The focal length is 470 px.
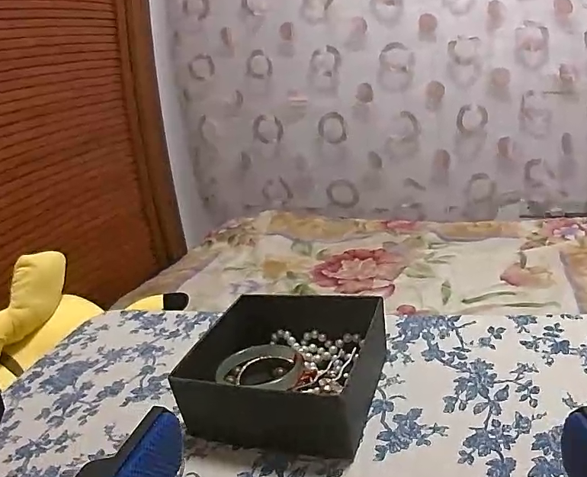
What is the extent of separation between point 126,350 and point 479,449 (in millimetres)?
364

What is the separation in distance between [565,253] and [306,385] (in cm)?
106.2

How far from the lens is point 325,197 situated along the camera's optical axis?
90.46 inches

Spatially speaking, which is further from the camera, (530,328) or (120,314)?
(120,314)

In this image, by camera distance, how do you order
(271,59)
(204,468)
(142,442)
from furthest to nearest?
1. (271,59)
2. (204,468)
3. (142,442)

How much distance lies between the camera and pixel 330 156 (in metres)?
2.22

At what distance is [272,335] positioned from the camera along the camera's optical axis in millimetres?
412

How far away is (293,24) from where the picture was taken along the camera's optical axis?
206.3 cm

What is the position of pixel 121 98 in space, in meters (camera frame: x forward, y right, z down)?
(1.326, -0.533, -0.426)

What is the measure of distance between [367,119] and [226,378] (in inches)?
75.15

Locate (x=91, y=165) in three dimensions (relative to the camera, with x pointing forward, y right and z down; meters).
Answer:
(1.210, -0.565, -0.208)

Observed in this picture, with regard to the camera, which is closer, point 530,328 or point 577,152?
point 530,328

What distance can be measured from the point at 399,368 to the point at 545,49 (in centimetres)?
194.8

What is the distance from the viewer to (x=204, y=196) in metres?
2.50

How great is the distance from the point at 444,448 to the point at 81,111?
122.6 cm

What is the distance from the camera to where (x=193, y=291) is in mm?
1168

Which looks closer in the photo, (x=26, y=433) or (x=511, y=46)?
(x=26, y=433)

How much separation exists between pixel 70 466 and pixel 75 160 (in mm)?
1010

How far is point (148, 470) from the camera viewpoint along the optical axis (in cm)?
9.2

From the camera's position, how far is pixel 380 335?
359 millimetres

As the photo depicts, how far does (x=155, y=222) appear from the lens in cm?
149.9

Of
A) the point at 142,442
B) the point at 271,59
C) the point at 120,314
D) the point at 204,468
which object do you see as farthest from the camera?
the point at 271,59

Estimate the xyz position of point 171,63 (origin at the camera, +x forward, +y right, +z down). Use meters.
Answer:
(2.302, -0.660, -0.915)
